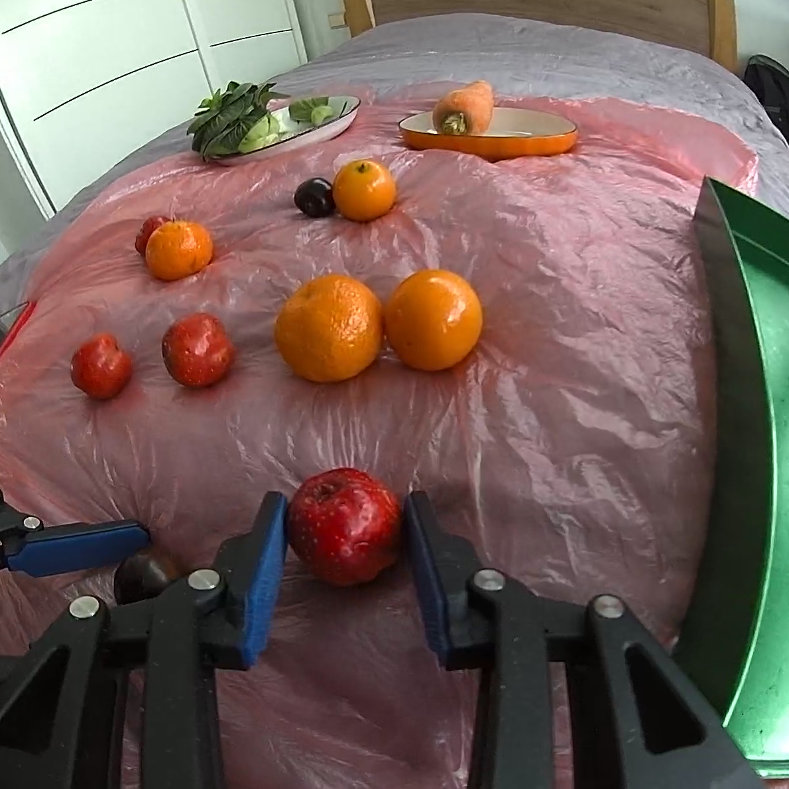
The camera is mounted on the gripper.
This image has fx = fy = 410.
Operator: To reach the red apple, does the plum need to go left or right, judging by the image?
Robot: Right
Operator: Keeping the carrot where it is, which way must the red apple be moved to reach it, right or left?
Robot: Right
Operator: Does moving the plum to where the carrot is mean moving it farther from the camera or closer to the camera?
Robot: Farther
Operator: Would carrying the carrot to the red apple move it farther from the camera or closer to the camera?
Robot: Closer
